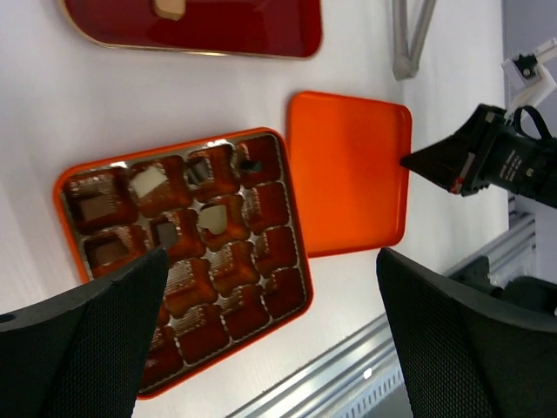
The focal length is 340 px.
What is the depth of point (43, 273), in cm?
25.9
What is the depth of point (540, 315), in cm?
7.1
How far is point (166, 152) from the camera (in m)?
0.250
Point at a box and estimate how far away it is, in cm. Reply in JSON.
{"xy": [61, 187], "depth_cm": 21.6}
